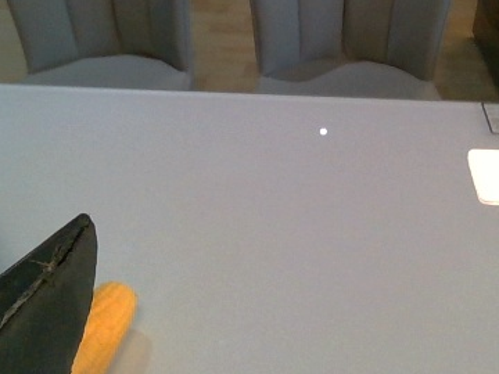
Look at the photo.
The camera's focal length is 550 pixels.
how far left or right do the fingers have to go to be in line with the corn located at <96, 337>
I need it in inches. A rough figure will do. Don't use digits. Left by six inches.
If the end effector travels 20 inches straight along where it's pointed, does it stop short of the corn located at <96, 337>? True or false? False.
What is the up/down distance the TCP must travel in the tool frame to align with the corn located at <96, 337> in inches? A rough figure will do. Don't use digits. Down by eleven inches.
